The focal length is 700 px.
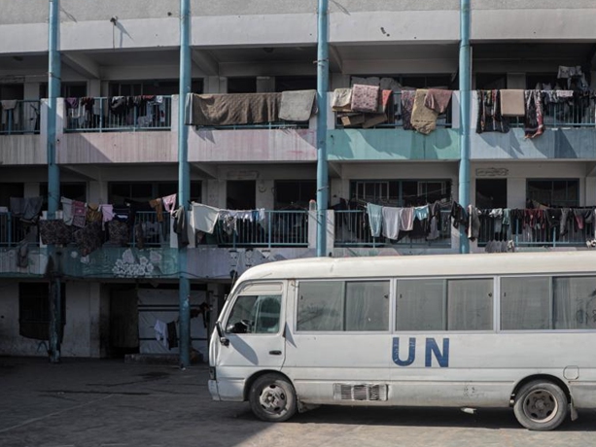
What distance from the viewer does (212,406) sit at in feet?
42.9

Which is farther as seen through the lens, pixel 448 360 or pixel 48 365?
pixel 48 365

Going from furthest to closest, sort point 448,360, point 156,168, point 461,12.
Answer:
point 156,168 > point 461,12 > point 448,360

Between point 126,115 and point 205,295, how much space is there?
591cm

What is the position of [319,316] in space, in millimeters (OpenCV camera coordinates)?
(349, 1507, 11407)

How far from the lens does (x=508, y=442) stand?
9642mm

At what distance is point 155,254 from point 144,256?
1.05ft

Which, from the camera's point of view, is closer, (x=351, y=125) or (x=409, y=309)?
(x=409, y=309)

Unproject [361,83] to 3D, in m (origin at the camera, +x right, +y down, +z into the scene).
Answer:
(1.84, -4.10, 20.45)

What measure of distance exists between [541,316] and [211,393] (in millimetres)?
5494

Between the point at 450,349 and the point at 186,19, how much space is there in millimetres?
12750

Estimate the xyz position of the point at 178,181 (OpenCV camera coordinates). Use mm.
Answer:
(-3513, -1244, 20850)

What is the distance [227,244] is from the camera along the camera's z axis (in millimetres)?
19941

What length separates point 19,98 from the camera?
2305cm

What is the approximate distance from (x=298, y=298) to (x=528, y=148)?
9620 millimetres

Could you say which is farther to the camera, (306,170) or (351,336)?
(306,170)

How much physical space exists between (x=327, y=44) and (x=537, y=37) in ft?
18.1

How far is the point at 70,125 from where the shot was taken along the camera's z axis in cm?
2071

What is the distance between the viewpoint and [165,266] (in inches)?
780

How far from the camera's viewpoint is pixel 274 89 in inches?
838

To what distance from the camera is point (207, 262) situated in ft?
64.5

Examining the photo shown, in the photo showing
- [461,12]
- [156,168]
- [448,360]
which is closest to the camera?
[448,360]

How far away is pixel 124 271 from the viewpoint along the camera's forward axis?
1995 centimetres
